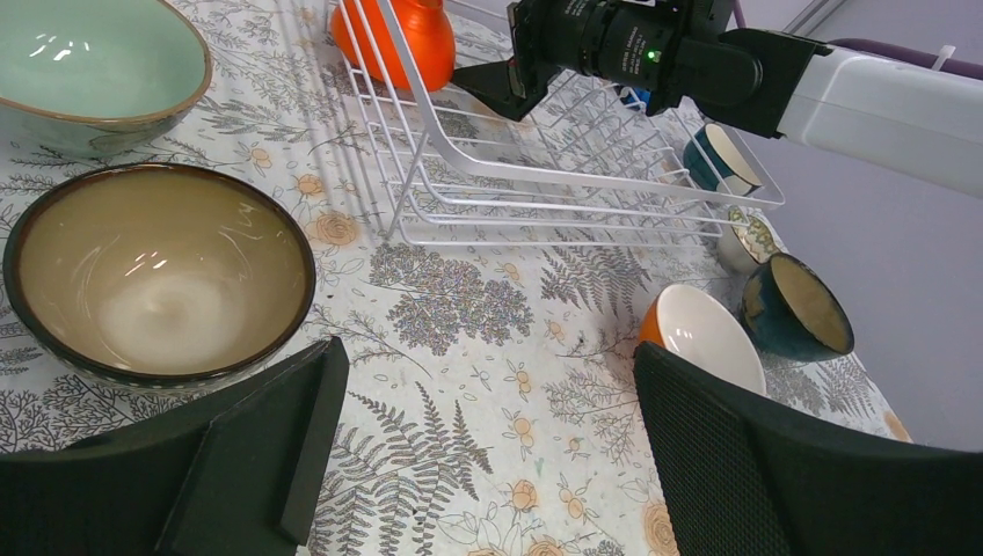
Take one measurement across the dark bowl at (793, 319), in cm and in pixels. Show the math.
Physical size: about 10.8 cm
Opposite edges: (754, 272), (827, 359)
Apparent size = sqrt((827 - 754)^2 + (359 - 272)^2) = 114 px
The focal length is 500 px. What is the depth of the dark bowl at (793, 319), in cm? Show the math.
Depth = focal length * physical size / apparent size = 500 * 10.8 / 114 = 47.4 cm
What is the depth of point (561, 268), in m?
0.443
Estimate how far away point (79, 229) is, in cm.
21.1
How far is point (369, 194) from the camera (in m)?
0.374
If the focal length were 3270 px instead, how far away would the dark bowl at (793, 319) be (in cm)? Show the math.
Depth = focal length * physical size / apparent size = 3270 * 10.8 / 114 = 309.8 cm
